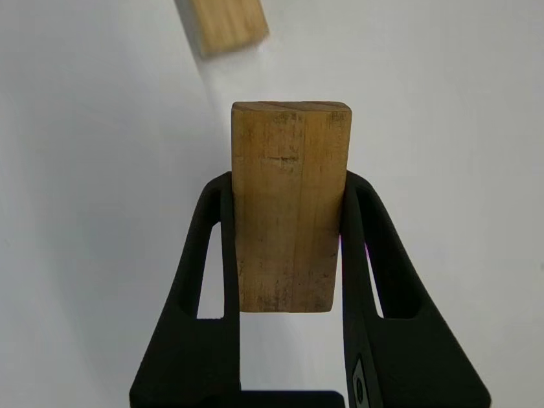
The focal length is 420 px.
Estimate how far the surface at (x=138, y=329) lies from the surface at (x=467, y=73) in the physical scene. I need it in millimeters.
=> 262
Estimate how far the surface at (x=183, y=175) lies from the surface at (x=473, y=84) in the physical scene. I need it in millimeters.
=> 195
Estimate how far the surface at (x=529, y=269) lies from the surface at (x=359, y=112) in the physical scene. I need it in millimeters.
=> 169
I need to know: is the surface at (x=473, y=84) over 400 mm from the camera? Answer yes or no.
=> no
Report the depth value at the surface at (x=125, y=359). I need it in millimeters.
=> 247
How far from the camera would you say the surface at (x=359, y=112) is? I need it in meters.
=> 0.263
